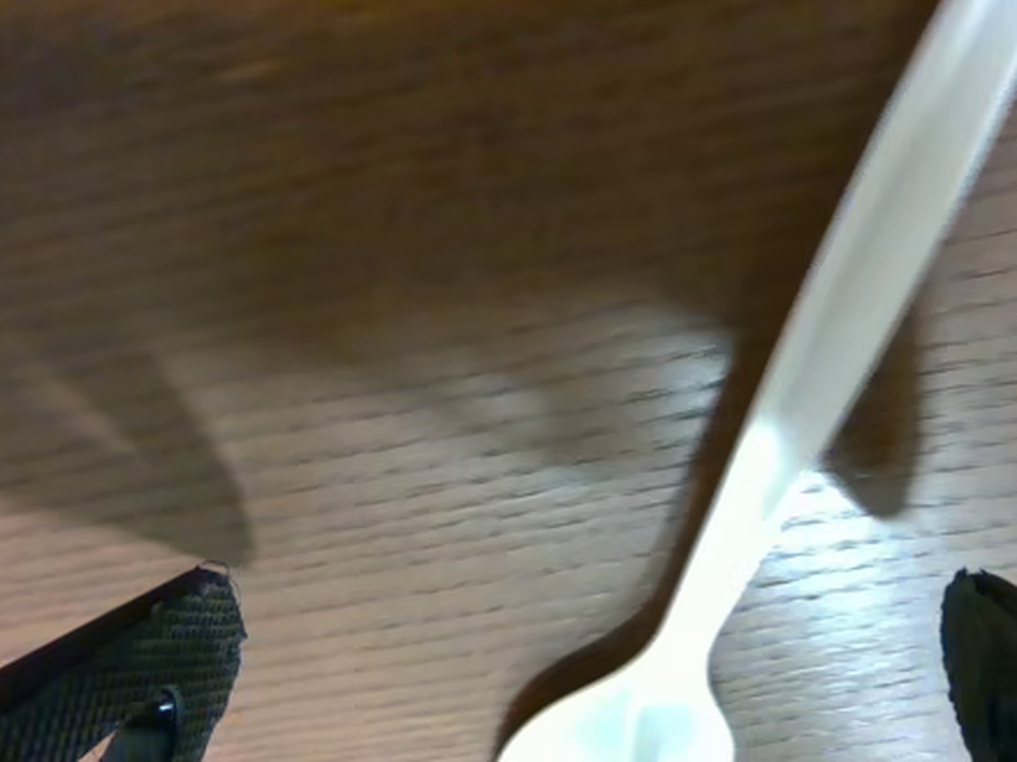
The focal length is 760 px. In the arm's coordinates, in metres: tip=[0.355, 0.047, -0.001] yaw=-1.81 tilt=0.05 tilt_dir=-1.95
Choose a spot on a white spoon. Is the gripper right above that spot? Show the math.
White spoon: pixel (647, 714)
Spot straight below the gripper: (571, 546)
Offset right in the picture: about 0.011 m
Offset up in the picture: about -0.028 m
Picture right, in the arm's axes = (cos(yaw), sin(yaw)) = (cos(-1.81), sin(-1.81)) = (-0.237, -0.972)
Picture up, in the arm's axes = (-sin(yaw), cos(yaw)) = (0.972, -0.237)
Move = offset right * picture right + offset up * picture up = 0.011 * (-0.237, -0.972) + (-0.028) * (0.972, -0.237) = (-0.030, -0.004) m
Goal = tip + move = (0.355, 0.047) + (-0.030, -0.004) = (0.325, 0.043) m
Length of the move = sqrt((-0.030)^2 + (-0.004)^2) = 0.030 m
Lined up (within 0.02 m)? 0.030 >= 0.02, so no
